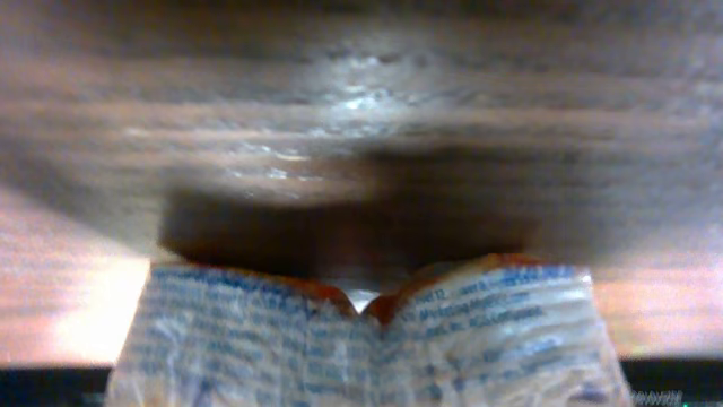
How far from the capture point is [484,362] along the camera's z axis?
2.30 inches

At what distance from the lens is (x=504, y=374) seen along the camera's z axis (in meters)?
0.057

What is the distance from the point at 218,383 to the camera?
57 mm

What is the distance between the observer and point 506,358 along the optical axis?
0.058 m

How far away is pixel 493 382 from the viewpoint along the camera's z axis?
58mm

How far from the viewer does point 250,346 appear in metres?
0.061

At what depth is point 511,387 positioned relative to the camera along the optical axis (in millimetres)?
57

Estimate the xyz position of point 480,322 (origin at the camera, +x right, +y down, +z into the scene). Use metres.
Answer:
(0.020, 0.020, 0.060)

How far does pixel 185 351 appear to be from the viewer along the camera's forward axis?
0.059 m

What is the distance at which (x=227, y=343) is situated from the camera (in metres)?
0.060
